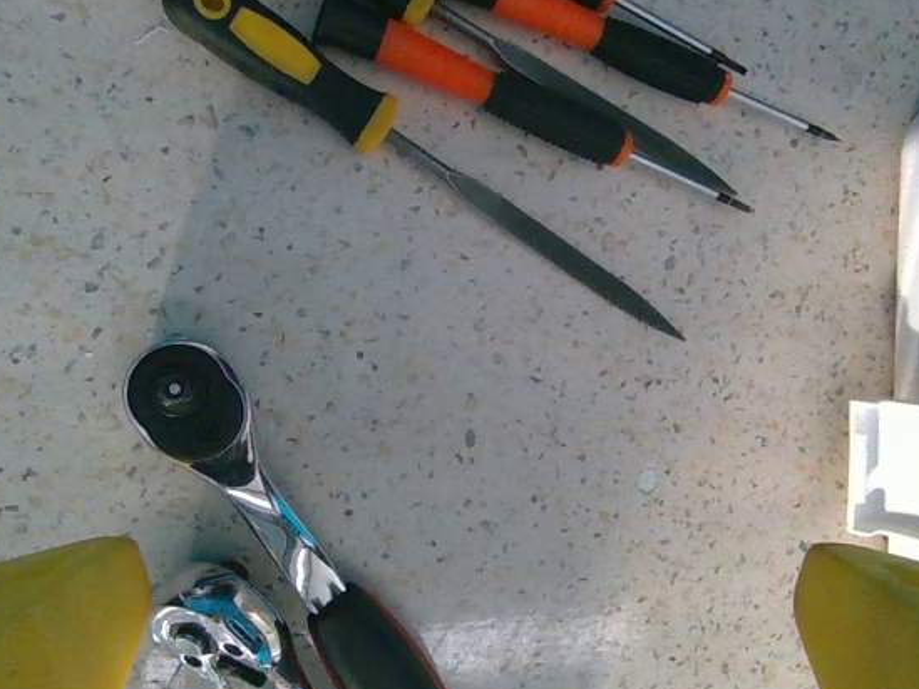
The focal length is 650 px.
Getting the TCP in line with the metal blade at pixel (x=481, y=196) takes zero inches right and one inch up.
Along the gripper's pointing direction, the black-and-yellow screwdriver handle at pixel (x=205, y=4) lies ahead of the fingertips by four inches.
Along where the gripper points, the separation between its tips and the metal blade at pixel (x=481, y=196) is five inches.
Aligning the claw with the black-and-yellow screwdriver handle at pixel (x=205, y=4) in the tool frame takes three inches left and three inches up.
